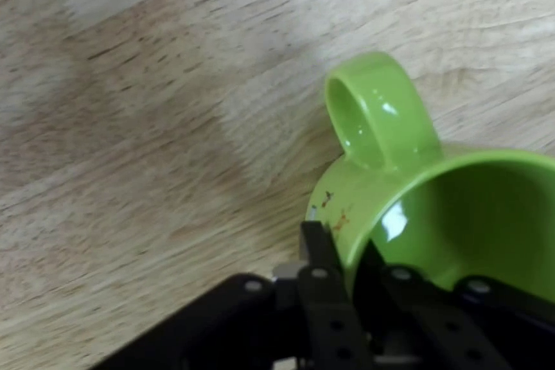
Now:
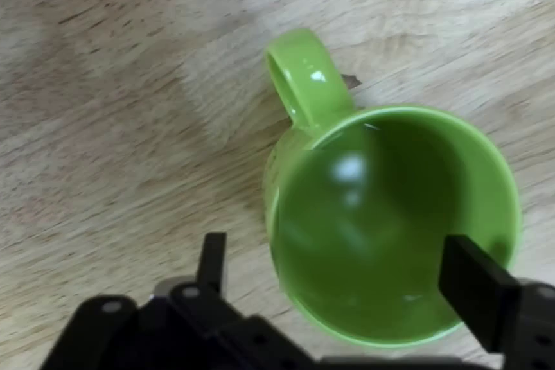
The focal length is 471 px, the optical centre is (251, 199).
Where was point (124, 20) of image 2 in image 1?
[159, 56]
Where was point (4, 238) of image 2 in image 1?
[23, 292]
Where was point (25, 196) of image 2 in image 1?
[47, 245]
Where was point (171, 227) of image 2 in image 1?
[207, 278]
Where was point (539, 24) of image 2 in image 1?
out of view
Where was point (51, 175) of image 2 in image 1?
[76, 222]
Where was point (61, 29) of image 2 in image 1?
[90, 66]
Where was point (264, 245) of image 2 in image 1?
hidden
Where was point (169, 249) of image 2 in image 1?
hidden
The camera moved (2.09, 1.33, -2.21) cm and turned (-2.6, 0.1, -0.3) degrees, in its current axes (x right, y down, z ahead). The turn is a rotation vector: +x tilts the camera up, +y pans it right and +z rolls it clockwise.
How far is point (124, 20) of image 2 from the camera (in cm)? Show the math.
Same point in image 1: (159, 56)
Lens distortion: small
Corrected for the turn = (159, 56) rotated by (2.6, -0.1, 0.3) degrees = (158, 32)
Shift in x = 158 - 124 = 34 px
Pixels from centre = 158 - 251 = -93 px
Depth = (focal length * move right - pixels from centre * move ahead) / shift = (471 * 2.09 - (-93) * (-2.21)) / 34 = (984.39 - 205.53) / 34 = 778.86 / 34 = 22.9 cm
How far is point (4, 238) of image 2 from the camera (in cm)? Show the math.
Same point in image 1: (23, 292)
Lens distortion: small
Corrected for the turn = (23, 292) rotated by (2.6, -0.1, 0.3) degrees = (23, 269)
Shift in y = 269 - 238 = 31 px
Pixels from centre = 269 - 199 = 70 px
Depth = (focal length * move down - pixels from centre * move ahead) / shift = (471 * 1.33 - 70 * (-2.21)) / 31 = (626.43 - (-154.7)) / 31 = 781.13 / 31 = 25.2 cm
